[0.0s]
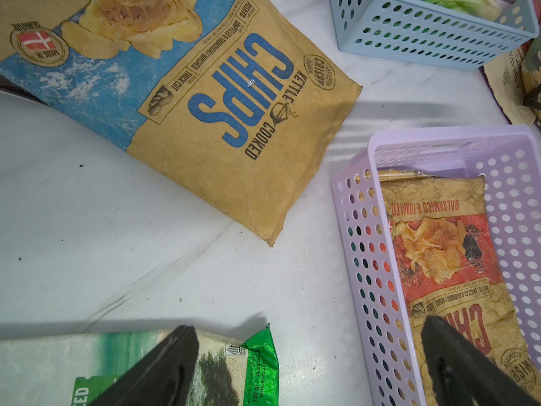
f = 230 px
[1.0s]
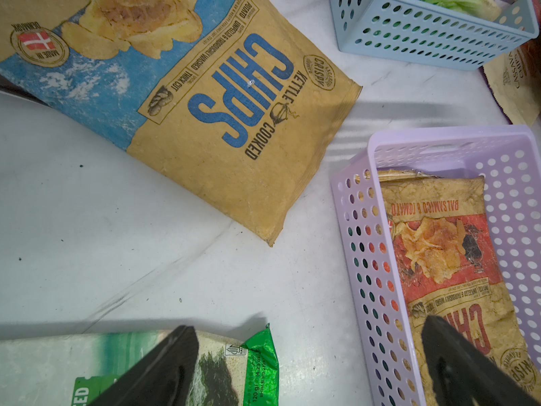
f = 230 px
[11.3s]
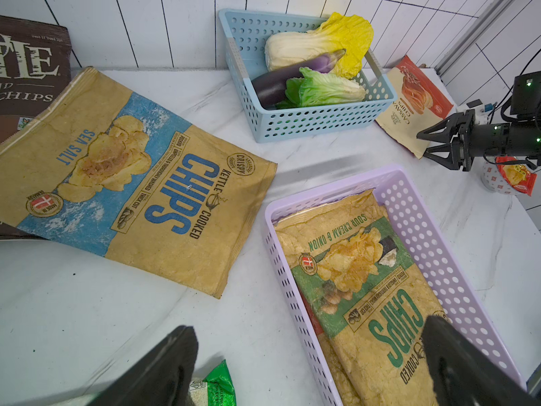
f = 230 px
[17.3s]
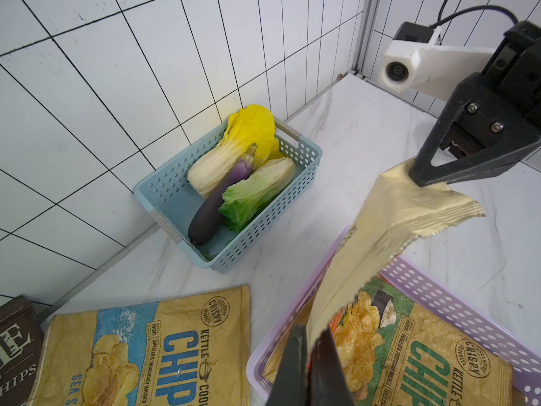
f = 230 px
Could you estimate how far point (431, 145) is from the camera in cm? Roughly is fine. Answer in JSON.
{"estimate_cm": 15}
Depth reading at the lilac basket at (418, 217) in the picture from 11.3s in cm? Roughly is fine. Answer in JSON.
{"estimate_cm": 34}
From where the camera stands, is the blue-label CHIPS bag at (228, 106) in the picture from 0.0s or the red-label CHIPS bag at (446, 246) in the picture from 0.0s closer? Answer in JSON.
{"estimate": "blue-label CHIPS bag"}
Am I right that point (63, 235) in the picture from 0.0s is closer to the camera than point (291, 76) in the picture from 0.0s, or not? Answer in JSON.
{"estimate": true}
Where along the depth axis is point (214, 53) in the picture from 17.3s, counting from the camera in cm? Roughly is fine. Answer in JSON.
{"estimate_cm": 39}
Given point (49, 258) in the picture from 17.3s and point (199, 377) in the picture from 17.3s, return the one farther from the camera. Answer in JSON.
{"estimate": "point (49, 258) in the picture from 17.3s"}
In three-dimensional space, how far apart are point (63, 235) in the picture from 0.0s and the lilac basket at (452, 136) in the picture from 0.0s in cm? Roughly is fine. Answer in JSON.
{"estimate_cm": 33}
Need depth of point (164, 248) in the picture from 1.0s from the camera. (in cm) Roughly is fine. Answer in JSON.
{"estimate_cm": 20}
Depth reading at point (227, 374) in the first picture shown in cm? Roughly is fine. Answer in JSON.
{"estimate_cm": 19}
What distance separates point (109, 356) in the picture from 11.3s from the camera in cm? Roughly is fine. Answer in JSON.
{"estimate_cm": 26}
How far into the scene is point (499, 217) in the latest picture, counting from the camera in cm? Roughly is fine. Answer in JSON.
{"estimate_cm": 42}
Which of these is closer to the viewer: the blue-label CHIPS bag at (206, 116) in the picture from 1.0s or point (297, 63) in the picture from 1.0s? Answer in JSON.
{"estimate": "blue-label CHIPS bag at (206, 116) in the picture from 1.0s"}
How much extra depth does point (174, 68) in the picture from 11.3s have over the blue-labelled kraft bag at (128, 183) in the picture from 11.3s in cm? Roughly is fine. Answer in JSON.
{"estimate_cm": 13}
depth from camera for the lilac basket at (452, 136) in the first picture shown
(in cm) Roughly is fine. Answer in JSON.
{"estimate_cm": 20}
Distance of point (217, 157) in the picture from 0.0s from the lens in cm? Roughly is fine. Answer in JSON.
{"estimate_cm": 20}
